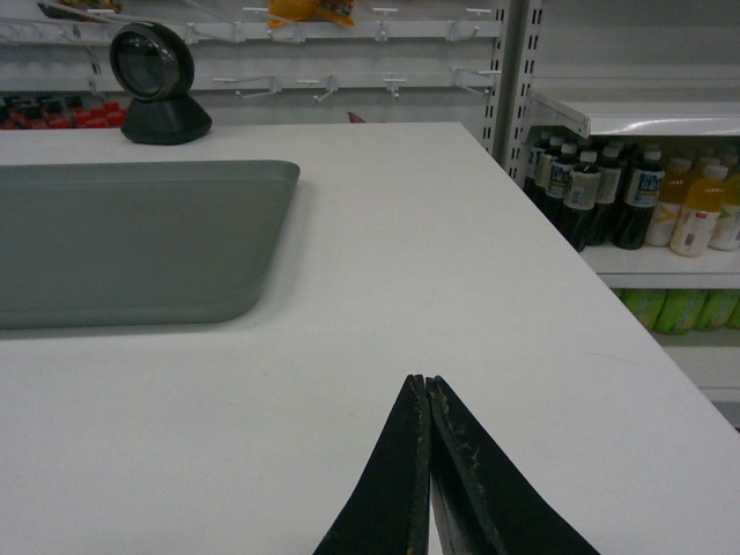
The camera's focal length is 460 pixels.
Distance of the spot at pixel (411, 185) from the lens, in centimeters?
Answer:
47.4 centimeters
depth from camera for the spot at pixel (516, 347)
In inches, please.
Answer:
9.9 inches
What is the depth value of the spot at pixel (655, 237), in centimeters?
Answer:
105.1 centimeters
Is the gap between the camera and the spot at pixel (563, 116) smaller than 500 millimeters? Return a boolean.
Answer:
False
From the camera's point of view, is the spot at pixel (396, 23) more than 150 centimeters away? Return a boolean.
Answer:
False
